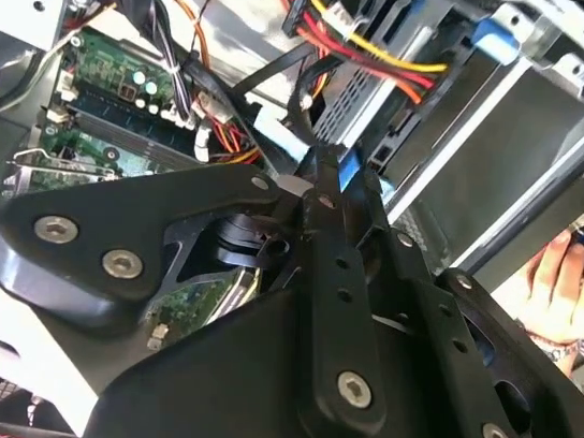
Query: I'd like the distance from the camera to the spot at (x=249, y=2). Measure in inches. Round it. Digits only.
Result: 11
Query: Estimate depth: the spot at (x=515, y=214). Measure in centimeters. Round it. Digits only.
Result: 19
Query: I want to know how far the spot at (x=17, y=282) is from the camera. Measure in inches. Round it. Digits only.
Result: 3
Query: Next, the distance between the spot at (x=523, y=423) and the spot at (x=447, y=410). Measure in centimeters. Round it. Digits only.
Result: 3
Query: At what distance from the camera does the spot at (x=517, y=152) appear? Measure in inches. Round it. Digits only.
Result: 9
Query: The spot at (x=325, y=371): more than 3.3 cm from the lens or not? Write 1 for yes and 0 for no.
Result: 1
